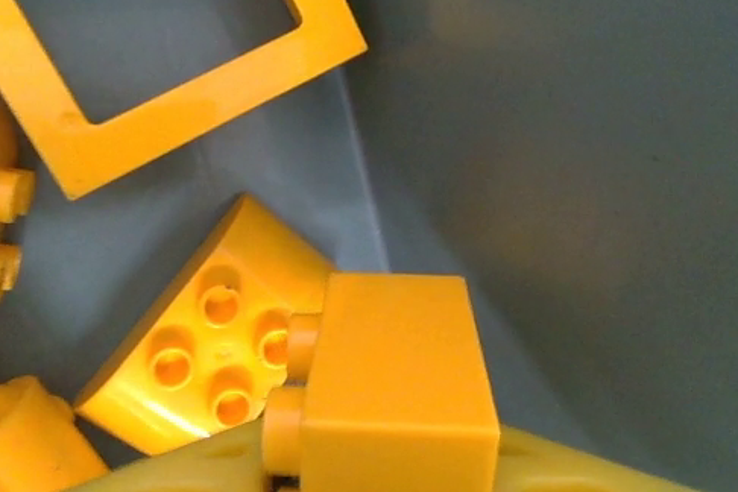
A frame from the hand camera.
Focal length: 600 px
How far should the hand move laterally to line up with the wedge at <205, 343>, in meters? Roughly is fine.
My estimate is 0.03 meters to the left.
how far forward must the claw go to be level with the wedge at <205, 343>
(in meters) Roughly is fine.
Close to 0.04 meters.
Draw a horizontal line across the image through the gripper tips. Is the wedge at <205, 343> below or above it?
In the image, the wedge at <205, 343> is above the gripper tips.
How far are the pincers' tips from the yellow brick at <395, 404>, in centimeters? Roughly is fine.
Approximately 3 centimeters.
